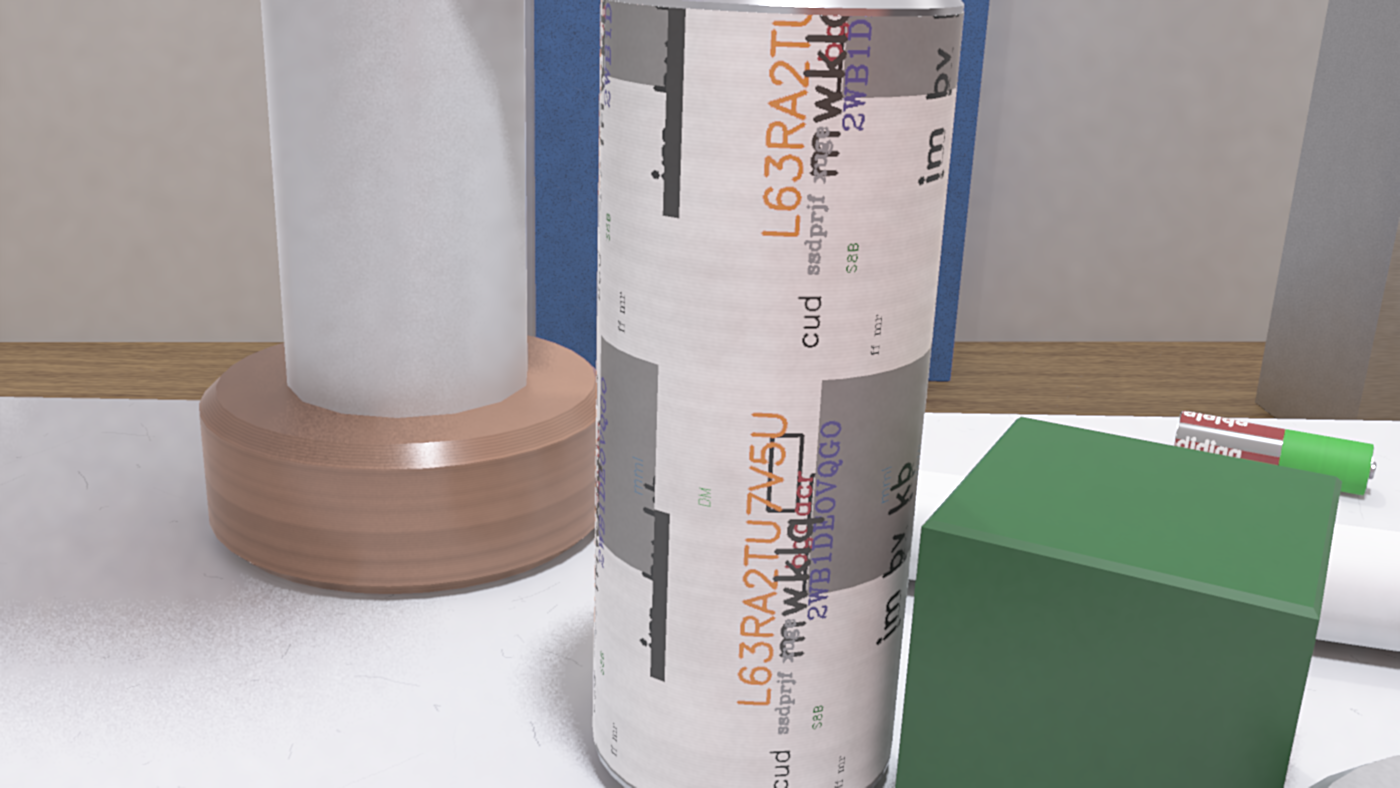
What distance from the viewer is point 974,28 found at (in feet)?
7.283

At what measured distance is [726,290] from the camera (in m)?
0.185

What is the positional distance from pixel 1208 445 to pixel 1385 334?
6.092ft

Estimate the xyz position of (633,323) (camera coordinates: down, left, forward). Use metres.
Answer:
(-0.010, 0.010, 0.195)

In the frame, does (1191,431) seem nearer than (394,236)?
No

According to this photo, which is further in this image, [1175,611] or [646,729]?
[646,729]

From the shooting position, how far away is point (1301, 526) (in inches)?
8.06

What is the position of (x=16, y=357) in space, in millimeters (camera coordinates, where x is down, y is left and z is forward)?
(-65, 1215, 2370)

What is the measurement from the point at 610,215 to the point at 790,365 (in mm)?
35

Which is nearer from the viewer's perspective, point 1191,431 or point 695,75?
point 695,75

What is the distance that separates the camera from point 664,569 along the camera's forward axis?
0.203 metres

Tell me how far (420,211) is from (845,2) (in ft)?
0.437

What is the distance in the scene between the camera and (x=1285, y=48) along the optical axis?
2555mm

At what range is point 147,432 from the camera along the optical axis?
1.227 feet

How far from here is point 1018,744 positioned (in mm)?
205

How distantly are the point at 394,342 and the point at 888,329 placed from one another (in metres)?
0.134

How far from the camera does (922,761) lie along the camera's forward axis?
21.4 cm
